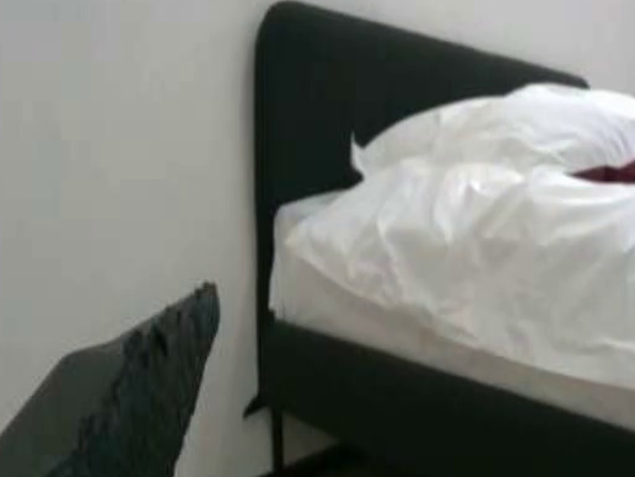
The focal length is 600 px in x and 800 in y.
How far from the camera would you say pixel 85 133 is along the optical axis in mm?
1132

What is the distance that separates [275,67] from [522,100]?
20.67 inches

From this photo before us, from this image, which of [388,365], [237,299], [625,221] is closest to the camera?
[625,221]

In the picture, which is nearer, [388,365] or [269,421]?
[388,365]

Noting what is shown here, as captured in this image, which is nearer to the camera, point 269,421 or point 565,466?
point 565,466

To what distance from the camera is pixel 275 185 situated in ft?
4.381

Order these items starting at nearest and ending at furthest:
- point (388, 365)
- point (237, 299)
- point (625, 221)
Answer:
1. point (625, 221)
2. point (388, 365)
3. point (237, 299)

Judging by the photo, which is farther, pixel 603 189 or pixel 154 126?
pixel 154 126

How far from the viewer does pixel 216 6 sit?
1267mm

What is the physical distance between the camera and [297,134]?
1350 millimetres

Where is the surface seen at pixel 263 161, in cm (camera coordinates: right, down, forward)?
(-10.9, -12.0, 133.0)

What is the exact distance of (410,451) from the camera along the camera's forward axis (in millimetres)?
1018

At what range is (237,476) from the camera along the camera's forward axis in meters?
1.345

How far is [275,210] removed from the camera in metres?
1.336

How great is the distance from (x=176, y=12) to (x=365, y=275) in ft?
1.760

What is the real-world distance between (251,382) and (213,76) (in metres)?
0.496

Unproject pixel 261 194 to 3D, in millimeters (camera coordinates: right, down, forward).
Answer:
(-115, -68, 1336)

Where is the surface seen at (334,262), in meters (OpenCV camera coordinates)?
(0.035, 0.034, 1.095)

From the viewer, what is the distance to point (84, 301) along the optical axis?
114.2 cm

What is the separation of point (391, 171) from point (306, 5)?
38.1cm

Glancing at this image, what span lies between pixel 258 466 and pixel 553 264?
838 millimetres

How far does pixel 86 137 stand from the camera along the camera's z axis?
44.64 inches

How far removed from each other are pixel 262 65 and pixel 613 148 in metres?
0.759
